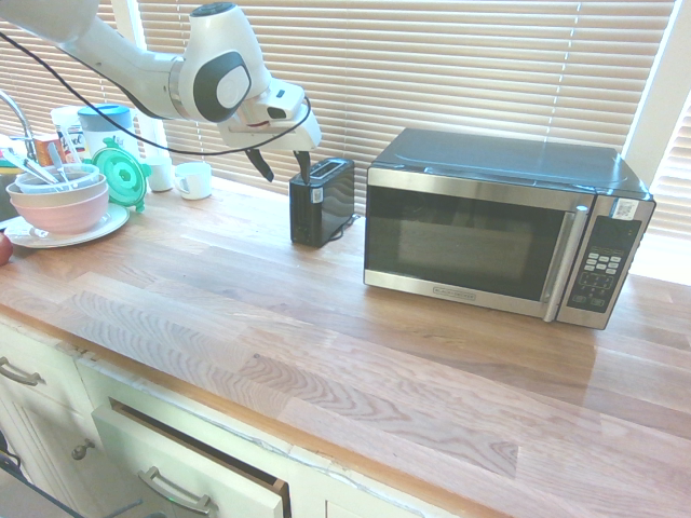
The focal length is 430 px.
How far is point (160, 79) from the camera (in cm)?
60.0
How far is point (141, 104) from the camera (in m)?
0.641
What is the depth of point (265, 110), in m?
0.697
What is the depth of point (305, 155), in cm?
79.8
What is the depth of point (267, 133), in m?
0.763
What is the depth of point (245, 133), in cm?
78.0
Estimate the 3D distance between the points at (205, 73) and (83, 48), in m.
0.144
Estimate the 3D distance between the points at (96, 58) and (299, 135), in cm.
31.0
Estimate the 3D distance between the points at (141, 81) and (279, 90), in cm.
20.5
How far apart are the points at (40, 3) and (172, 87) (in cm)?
20.1
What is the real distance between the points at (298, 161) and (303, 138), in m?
0.070
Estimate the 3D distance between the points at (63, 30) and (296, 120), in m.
0.343
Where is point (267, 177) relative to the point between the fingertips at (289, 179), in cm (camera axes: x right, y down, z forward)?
-4.7, -0.5, 0.1
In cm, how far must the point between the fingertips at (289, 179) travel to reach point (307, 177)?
5.4
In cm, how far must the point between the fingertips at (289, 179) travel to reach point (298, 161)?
7.7
